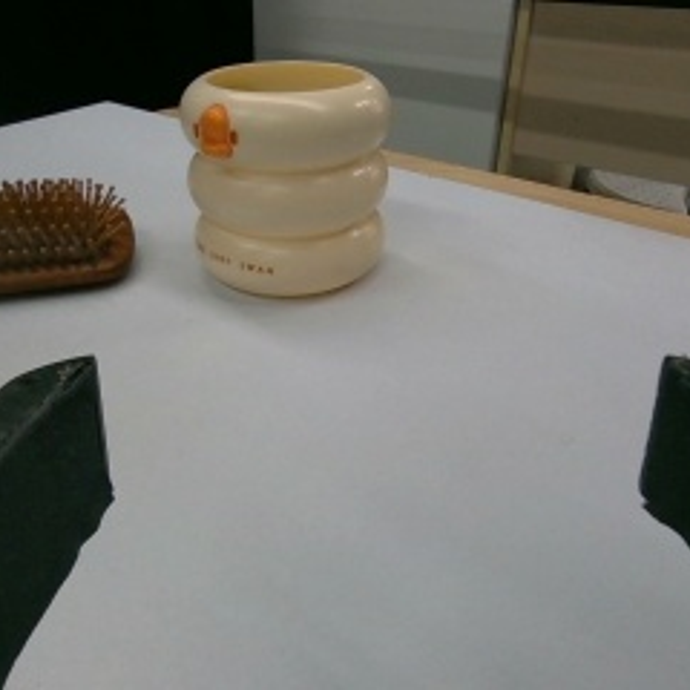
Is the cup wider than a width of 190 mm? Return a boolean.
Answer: false
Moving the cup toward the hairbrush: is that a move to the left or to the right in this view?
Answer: left
